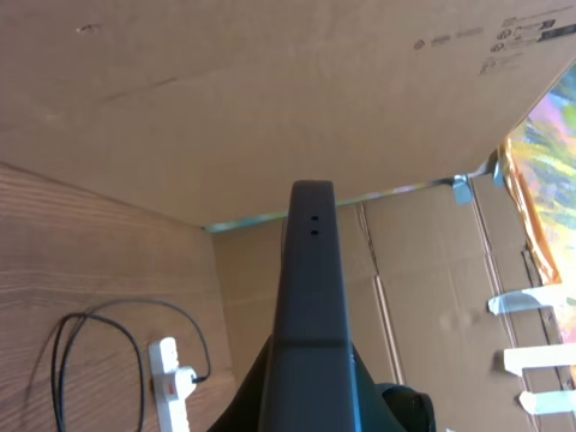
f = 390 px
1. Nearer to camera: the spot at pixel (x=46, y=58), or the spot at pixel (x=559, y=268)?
the spot at pixel (x=46, y=58)
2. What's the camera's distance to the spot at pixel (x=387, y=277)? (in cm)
104 centimetres
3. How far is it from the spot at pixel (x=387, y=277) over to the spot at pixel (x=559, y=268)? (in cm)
44 centimetres
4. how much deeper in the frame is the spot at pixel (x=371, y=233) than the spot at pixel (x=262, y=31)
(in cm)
71 centimetres
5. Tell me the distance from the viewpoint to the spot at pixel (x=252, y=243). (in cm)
114 centimetres
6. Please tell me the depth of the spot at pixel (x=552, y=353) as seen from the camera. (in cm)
93 centimetres
